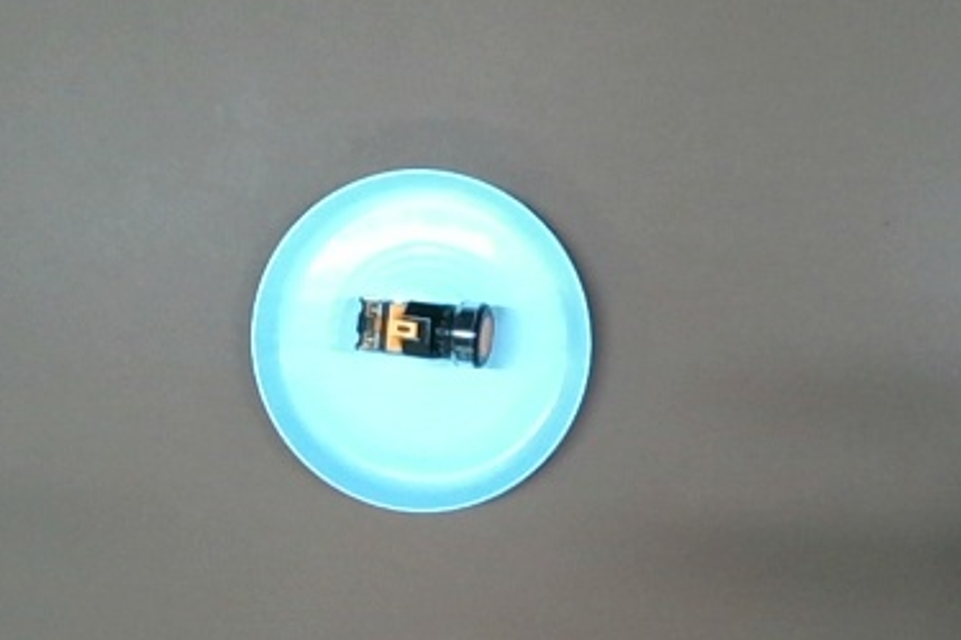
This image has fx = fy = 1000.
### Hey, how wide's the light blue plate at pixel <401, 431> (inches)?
7.3 inches.

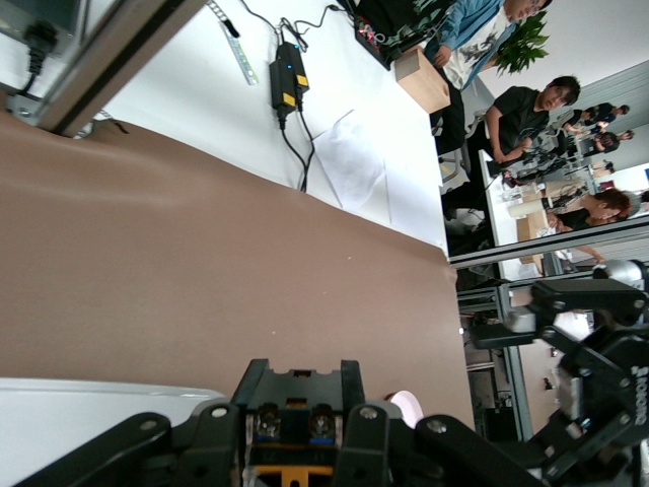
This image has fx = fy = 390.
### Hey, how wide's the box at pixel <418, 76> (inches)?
4.8 inches.

